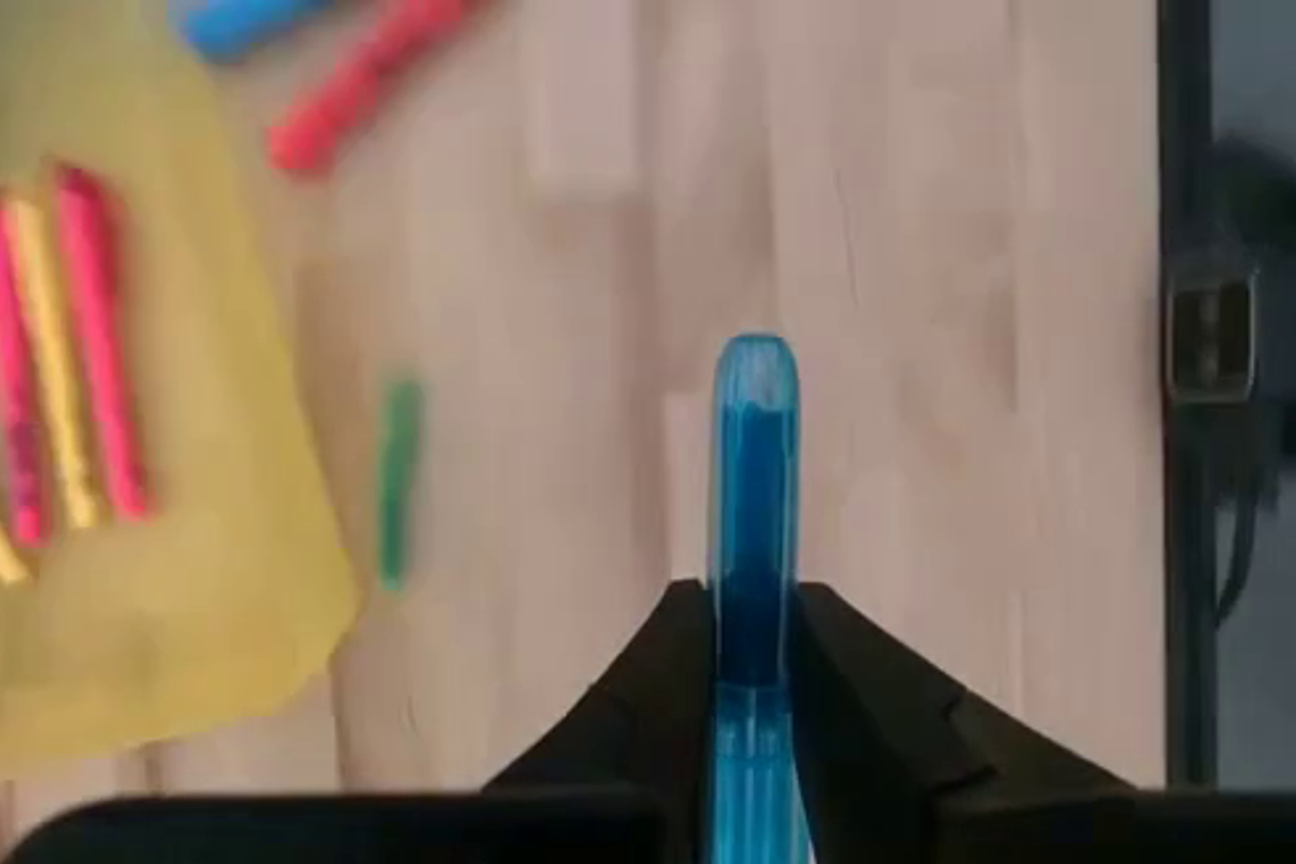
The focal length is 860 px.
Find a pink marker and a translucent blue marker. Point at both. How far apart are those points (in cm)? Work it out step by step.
Pink marker: at (82, 201), depth ≈ 31.8 cm
Translucent blue marker: at (752, 786), depth ≈ 10.4 cm
Difference across the image ≈ 27.4 cm
Depth difference = 31.8 - 10.4 = 21.4 cm
Total distance = sqrt(difference across the image^2 + depth difference^2) = sqrt(27.4^2 + 21.4^2) = 34.8 cm
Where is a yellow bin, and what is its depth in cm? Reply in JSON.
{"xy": [183, 609], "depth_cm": 34.1}
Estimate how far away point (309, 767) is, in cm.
34.6
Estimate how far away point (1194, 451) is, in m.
0.330
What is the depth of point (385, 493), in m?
0.337
